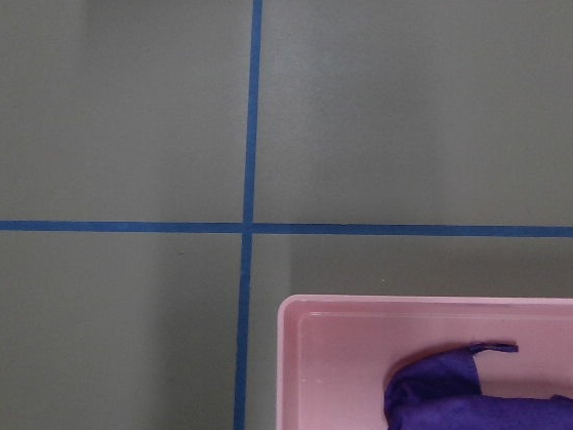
So how far away from us is point (230, 113) in this picture? No need to be exact.
=> 48 centimeters.
distance camera point (99, 65)
No need to be exact.
=> 50 centimeters.
Is point (206, 173) in excess of 20 centimeters from the lens?
=> Yes.
Distance of point (56, 82) from camera < 100 centimeters?
=> Yes.
depth of point (327, 330)
No need to be exact.
=> 42 centimeters.
